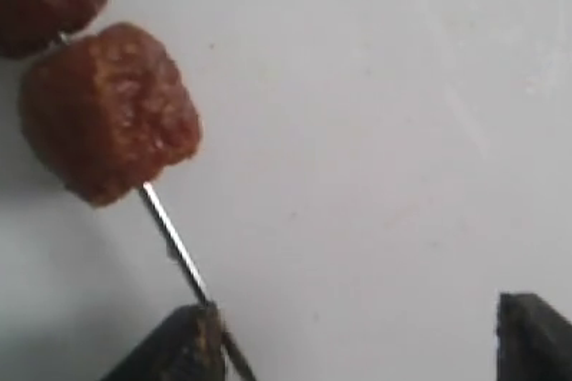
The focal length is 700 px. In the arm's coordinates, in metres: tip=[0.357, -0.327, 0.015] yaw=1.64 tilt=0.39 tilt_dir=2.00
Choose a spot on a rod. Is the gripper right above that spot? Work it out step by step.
Rod: pixel (179, 257)
Going straight down, the gripper lands at: (310, 294)
Offset right in the image ≈ -0.024 m
Offset up in the image ≈ 0.011 m
Image right, in the arm's axes = (cos(yaw), sin(yaw)) = (cos(1.64), sin(1.64)) = (-0.069, 0.998)
Image up, in the arm's axes = (-sin(yaw), cos(yaw)) = (-0.998, -0.069)
Move = offset right × image right + offset up × image up = -0.024 × (-0.069, 0.998) + 0.011 × (-0.998, -0.069) = (-0.009, -0.025) m
Target = tip + move = (0.357, -0.327) + (-0.009, -0.025) = (0.348, -0.352) m
Distance to move = √((-0.009)² + (-0.025)²) = 0.027 m
Lined up (within 0.02 m)? 0.027 ≥ 0.02, so no
